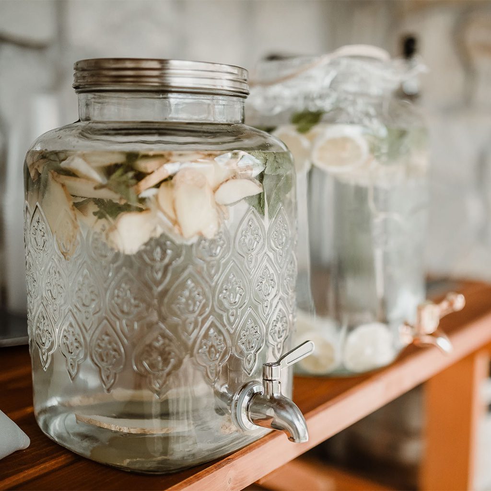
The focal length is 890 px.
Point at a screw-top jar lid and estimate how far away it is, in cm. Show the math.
Pixel: (160, 75)
Opposite edges: (75, 73), (247, 80)
Apparent size = √((247 − 75)² + (80 − 73)²) = 172 px
Physical size ≈ 10.9 cm
Depth = focal length × physical size ÷ apparent size = 890 × 10.9 ÷ 172 = 56.4 cm
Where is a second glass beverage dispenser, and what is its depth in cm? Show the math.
Pixel: (353, 205)
Opposite edges: (331, 56), (380, 365)
Apparent size = √((380 − 331)² + (365 − 56)²) = 313 px
Physical size ≈ 26.8 cm
Depth = focal length × physical size ÷ apparent size = 890 × 26.8 ÷ 313 = 76.2 cm
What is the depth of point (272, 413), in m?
0.57
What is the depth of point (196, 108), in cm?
58.3
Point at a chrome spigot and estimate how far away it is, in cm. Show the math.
Pixel: (272, 400)
Opposite edges: (262, 426), (307, 341)
Apparent size = √((307 − 262)² + (426 − 341)²) = 96 px
Physical size ≈ 6.3 cm
Depth = focal length × physical size ÷ apparent size = 890 × 6.3 ÷ 96 = 58.4 cm
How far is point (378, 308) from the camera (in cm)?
78.1
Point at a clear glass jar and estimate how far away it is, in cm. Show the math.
Pixel: (157, 265)
Opposite edges: (145, 471), (169, 62)
Apparent size = √((169 − 145)² + (471 − 62)²) = 410 px
Physical size ≈ 26.1 cm
Depth = focal length × physical size ÷ apparent size = 890 × 26.1 ÷ 410 = 56.7 cm
